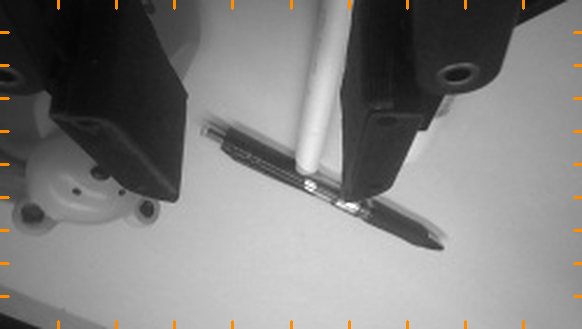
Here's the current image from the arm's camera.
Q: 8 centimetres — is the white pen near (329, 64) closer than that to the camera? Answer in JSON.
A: {"value": false}
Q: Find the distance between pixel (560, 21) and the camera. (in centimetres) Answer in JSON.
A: {"value_cm": 18.5}
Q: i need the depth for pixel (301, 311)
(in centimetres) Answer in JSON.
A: {"value_cm": 36.5}
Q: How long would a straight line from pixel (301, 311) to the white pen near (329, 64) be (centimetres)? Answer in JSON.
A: {"value_cm": 22.0}
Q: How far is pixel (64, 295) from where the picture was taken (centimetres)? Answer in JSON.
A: {"value_cm": 37.4}
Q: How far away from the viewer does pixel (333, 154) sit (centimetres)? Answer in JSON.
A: {"value_cm": 24.8}
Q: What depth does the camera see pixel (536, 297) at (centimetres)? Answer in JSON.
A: {"value_cm": 32.2}
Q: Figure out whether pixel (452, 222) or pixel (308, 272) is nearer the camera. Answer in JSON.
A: {"value": "pixel (452, 222)"}
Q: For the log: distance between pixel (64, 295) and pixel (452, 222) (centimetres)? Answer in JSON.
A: {"value_cm": 28.2}
